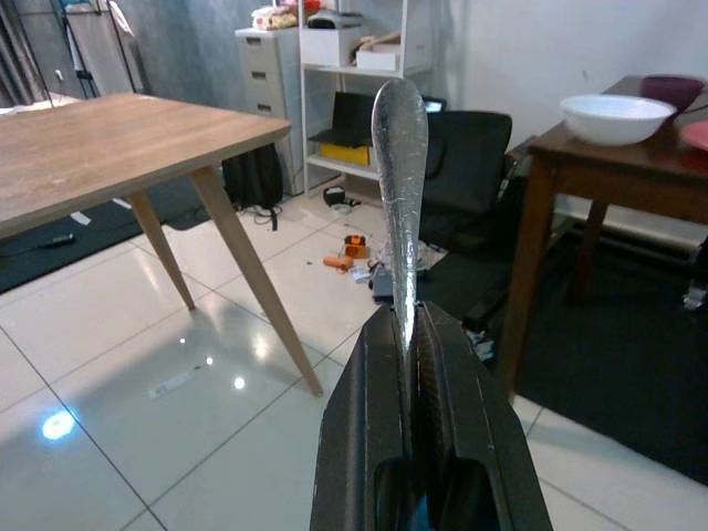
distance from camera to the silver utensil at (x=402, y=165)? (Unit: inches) It's roughly 4.4 inches from the lens.
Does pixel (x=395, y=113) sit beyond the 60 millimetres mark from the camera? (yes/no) yes
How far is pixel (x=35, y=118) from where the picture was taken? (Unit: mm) Maybe 894 millimetres.
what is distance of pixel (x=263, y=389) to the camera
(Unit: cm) The depth is 104.2 centimetres.
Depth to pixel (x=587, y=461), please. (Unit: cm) The camera is 88.5 centimetres from pixel (x=587, y=461).
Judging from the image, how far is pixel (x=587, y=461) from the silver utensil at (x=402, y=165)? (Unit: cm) That's roughly 99.0 centimetres.
